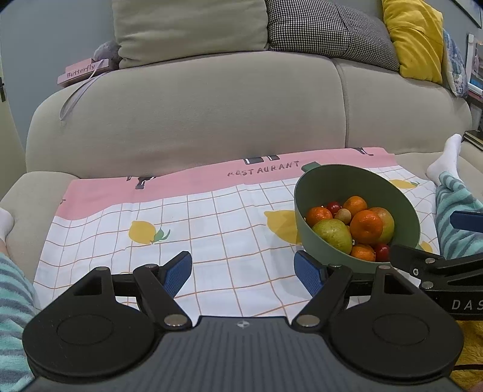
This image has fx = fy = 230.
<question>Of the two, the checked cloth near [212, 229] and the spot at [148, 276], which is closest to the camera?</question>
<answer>The spot at [148, 276].</answer>
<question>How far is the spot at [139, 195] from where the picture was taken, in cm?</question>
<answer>43.2 cm.</answer>
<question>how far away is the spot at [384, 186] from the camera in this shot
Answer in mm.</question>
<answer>327 mm.</answer>
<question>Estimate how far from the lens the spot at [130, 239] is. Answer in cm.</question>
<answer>34.2 cm.</answer>
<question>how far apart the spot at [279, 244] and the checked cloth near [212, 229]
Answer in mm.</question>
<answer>110 mm.</answer>
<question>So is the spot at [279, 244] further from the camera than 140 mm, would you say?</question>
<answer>Yep.</answer>
